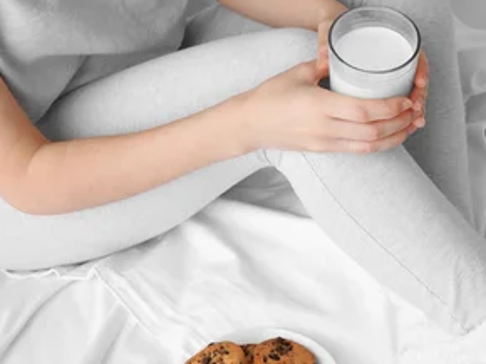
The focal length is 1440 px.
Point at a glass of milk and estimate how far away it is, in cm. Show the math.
Location: (372, 52)
Edges: (344, 94), (401, 12)
Span in the image = √((401 − 344)² + (94 − 12)²) = 100 px
Real span ≈ 8.1 cm
Depth = focal length × real span / span in the image = 1440 × 8.1 / 100 = 116.6 cm
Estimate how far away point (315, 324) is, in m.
1.353
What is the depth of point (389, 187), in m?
1.228
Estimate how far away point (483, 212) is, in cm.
142.6
